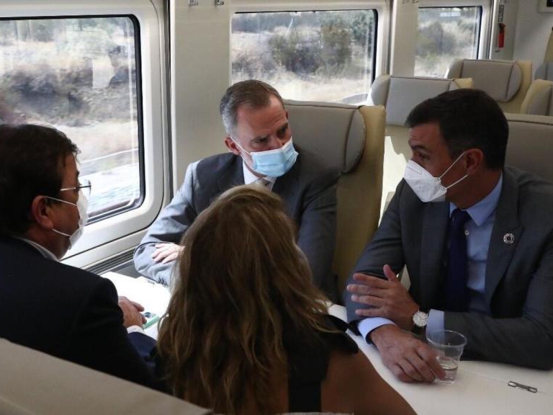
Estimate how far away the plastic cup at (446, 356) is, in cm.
152.3
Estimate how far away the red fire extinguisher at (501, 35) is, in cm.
663.3
